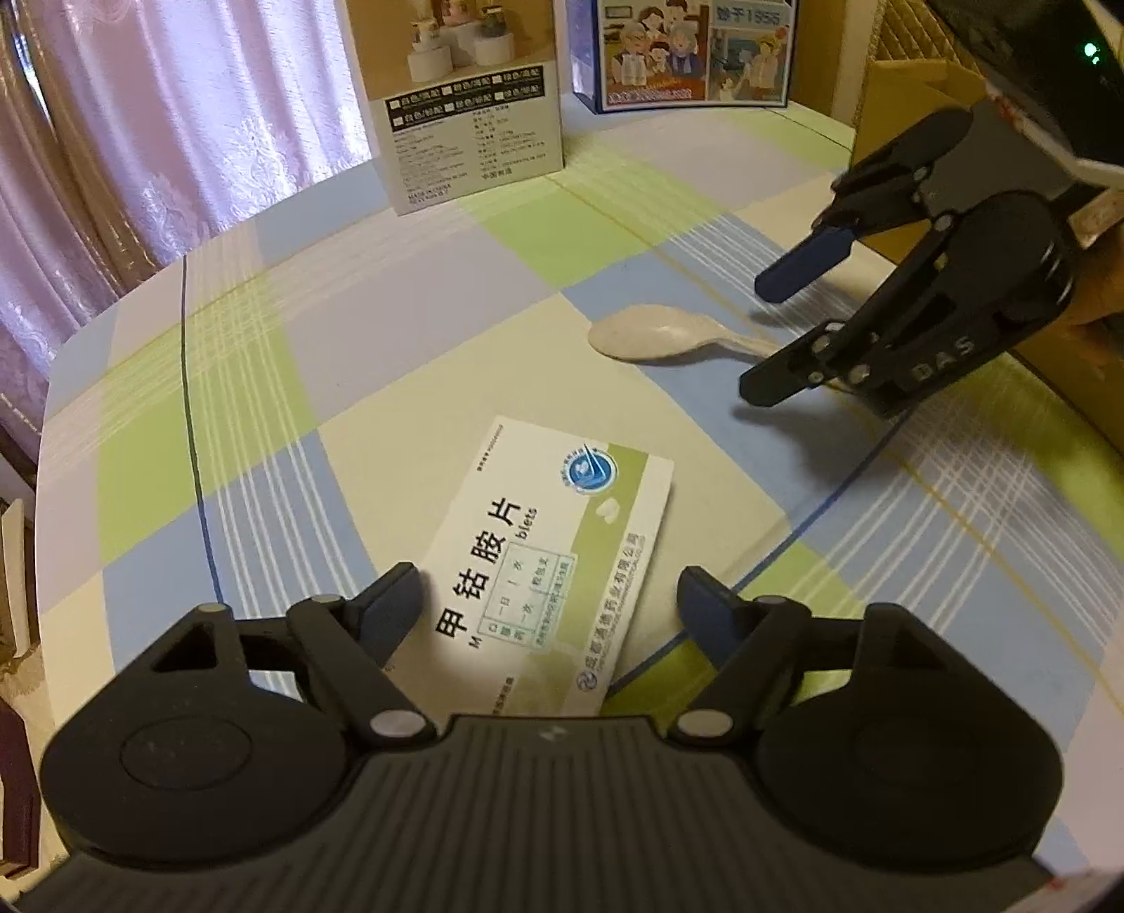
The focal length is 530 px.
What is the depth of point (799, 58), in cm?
63.3
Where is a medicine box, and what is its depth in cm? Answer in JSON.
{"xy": [547, 555], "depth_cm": 16.5}
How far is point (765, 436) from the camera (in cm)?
21.6
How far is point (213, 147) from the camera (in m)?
0.854
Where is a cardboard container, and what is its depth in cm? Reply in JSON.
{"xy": [914, 92], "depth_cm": 19.2}
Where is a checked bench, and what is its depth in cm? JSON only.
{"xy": [421, 296], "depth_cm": 28.2}
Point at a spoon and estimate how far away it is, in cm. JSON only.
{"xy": [661, 334], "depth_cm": 23.5}
